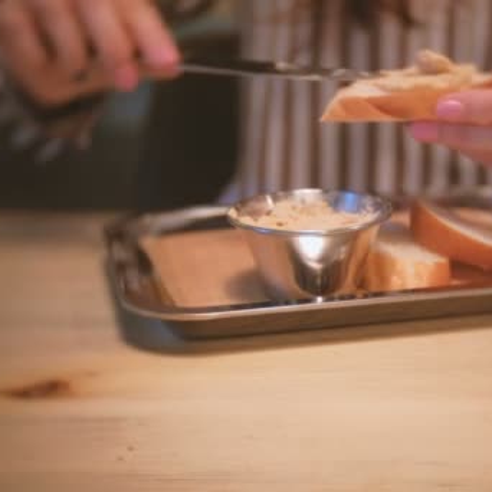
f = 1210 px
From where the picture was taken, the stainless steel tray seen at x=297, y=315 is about 62.6cm away.
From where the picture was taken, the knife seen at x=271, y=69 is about 67.7cm away.
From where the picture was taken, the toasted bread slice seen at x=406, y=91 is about 65.6cm away.
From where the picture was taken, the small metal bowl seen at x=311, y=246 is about 61.4cm away.
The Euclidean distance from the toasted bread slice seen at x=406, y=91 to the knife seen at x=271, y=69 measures 7.8cm.
